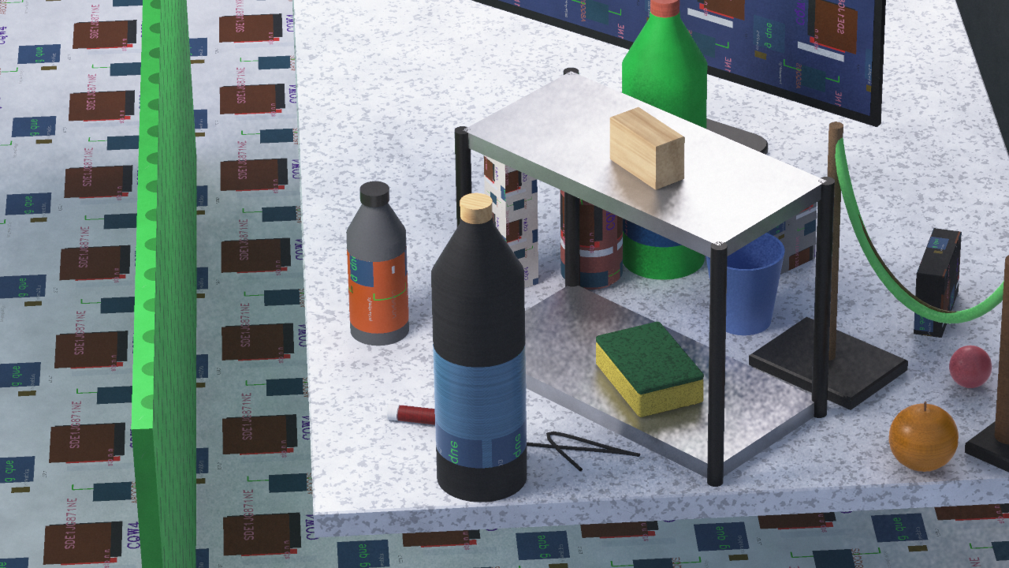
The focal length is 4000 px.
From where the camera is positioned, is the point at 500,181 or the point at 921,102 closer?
the point at 500,181

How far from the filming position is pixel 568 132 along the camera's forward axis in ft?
12.860

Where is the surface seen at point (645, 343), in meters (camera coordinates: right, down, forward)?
(0.141, 0.059, 3.995)

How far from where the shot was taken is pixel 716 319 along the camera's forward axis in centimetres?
377.0

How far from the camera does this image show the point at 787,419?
3.937 m

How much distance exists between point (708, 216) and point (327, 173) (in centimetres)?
72.5

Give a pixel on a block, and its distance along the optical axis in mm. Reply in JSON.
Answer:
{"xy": [647, 147], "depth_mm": 3810}

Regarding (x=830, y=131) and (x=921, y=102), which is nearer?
(x=830, y=131)

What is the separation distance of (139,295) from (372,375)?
254 mm

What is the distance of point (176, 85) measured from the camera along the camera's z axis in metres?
4.901

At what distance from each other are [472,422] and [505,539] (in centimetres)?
105.5

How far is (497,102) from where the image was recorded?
14.829ft

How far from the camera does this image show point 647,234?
13.677ft

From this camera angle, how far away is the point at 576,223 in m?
4.113

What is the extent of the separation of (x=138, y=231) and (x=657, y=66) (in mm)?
554

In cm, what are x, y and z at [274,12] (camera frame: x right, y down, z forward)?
(-34.5, -40.8, 600.9)

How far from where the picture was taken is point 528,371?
401.7 centimetres

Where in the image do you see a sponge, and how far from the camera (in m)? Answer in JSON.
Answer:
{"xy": [649, 369], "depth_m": 3.955}

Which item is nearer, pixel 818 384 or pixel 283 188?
pixel 818 384
